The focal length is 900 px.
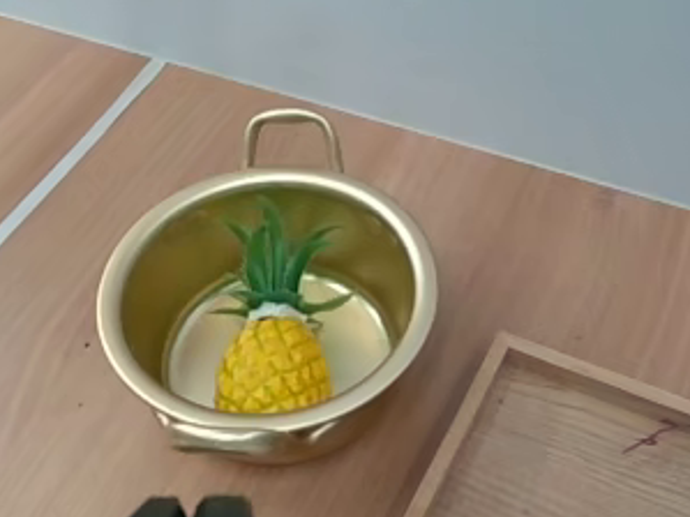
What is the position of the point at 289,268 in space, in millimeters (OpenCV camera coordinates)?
(-29, 6, 458)

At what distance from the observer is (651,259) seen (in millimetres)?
521

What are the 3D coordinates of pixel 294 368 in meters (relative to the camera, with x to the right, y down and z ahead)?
(-0.024, 0.052, 0.416)

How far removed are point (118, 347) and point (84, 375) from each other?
0.090m

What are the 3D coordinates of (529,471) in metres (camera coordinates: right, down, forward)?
(0.088, 0.102, 0.429)

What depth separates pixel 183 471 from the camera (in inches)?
17.60

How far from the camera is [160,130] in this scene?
0.620 metres

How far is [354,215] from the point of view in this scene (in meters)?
0.478

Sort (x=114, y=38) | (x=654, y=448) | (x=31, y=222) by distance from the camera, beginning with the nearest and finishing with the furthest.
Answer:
1. (x=654, y=448)
2. (x=31, y=222)
3. (x=114, y=38)

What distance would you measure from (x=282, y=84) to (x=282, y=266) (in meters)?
0.216

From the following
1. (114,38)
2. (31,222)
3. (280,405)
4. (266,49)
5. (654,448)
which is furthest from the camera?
(114,38)

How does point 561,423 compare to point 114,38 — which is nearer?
point 561,423

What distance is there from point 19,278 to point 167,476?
17.4cm

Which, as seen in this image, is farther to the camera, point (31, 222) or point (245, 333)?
point (31, 222)

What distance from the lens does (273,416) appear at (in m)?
0.375

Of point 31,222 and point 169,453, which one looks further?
point 31,222

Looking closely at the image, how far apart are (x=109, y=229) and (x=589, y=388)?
0.998ft

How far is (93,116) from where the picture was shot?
634mm

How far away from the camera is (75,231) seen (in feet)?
1.840

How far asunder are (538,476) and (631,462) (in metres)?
0.045

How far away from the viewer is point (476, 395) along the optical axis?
1.445 feet

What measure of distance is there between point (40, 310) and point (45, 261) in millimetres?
38

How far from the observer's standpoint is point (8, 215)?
1.882 feet
